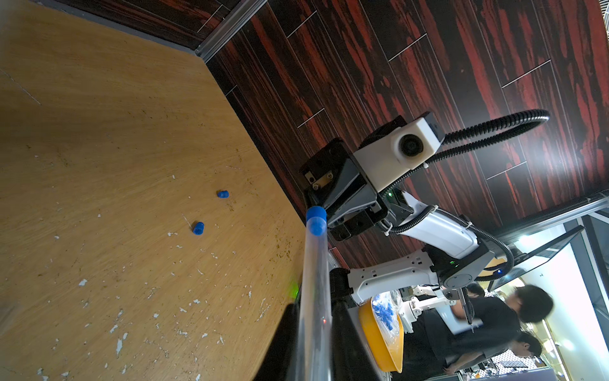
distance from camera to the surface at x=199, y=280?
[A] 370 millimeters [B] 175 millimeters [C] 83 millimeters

A

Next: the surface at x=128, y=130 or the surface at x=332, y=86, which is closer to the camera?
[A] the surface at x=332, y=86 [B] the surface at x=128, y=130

B

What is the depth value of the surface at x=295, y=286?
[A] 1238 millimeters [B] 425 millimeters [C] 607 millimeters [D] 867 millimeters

C

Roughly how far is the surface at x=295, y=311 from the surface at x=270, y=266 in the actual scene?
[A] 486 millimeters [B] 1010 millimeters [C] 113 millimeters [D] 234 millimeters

A

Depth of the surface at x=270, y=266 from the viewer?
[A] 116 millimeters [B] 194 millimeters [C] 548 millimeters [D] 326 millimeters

C

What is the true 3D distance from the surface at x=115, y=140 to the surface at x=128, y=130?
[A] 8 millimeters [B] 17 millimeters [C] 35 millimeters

C

